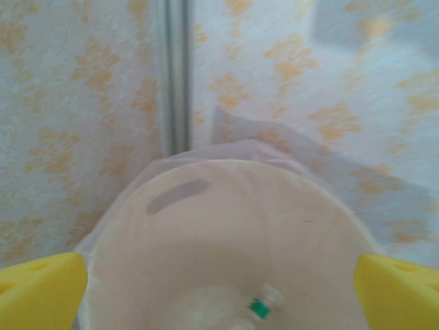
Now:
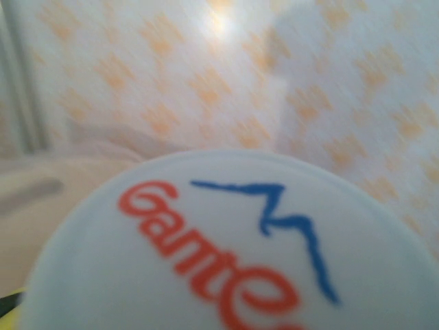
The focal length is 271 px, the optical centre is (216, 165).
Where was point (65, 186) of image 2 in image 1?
[213, 188]
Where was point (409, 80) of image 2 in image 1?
out of view
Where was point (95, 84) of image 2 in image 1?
[260, 71]
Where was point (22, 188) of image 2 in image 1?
[175, 188]
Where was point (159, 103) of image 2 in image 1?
[341, 104]
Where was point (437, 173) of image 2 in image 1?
out of view
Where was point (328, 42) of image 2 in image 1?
out of view
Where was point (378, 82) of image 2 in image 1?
out of view
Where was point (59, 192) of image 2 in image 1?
[206, 193]
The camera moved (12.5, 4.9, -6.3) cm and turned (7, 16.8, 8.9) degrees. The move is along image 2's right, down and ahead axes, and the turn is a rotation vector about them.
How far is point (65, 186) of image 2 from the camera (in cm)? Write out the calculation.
Same point in image 1: (213, 188)
Lens distortion: small
Without the rotation = (213, 188) rotated by (-7, -16.8, -8.9) degrees = (137, 231)
Parallax in x = 137 − 65 = 72 px
Pixels from centre = 137 − 216 = -79 px
Depth = (focal length × move right − pixels from centre × move ahead) / parallax = (271 × 12.5 − (-79) × (-6.3)) / 72 = (3387.5 − 497.7) / 72 = 2889.8 / 72 = 40.1 cm
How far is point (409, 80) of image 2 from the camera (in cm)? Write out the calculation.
Same point in image 1: out of view, so can't triangulate
Depth ≈ 34.2 cm
